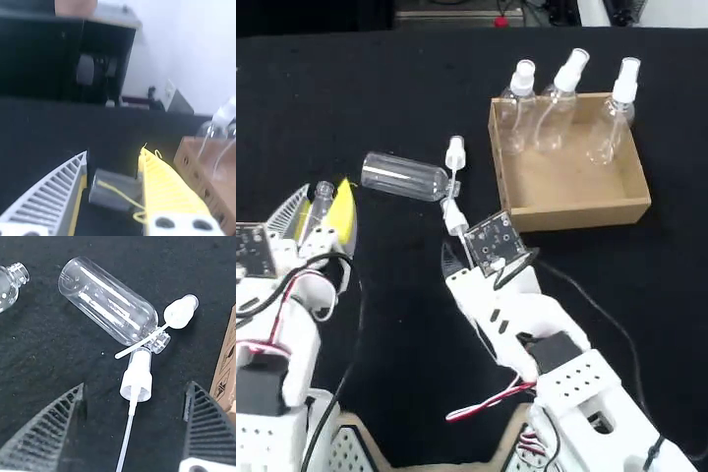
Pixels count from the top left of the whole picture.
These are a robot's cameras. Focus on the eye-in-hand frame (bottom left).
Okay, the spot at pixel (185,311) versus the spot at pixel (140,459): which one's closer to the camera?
The spot at pixel (140,459).
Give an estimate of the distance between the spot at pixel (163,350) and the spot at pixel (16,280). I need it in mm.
151 millimeters.
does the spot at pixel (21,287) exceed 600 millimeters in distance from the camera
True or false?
False.
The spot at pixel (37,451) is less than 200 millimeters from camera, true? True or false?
True.
